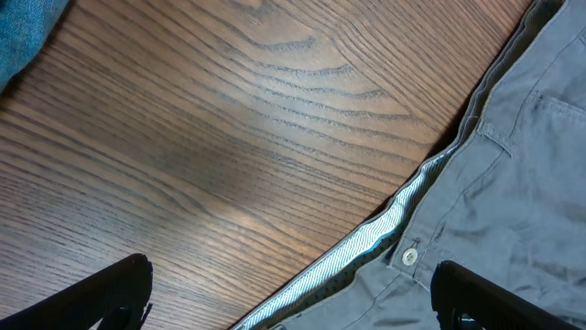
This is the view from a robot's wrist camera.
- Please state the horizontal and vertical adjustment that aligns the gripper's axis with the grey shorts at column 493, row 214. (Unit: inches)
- Right: 7.3 inches, down: 3.5 inches
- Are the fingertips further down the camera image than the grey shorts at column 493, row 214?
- Yes
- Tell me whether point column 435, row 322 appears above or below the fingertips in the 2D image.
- Below
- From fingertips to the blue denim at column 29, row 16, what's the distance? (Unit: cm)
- About 15.7 centimetres
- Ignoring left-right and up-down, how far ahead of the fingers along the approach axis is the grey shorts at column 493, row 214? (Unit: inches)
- About 6.2 inches
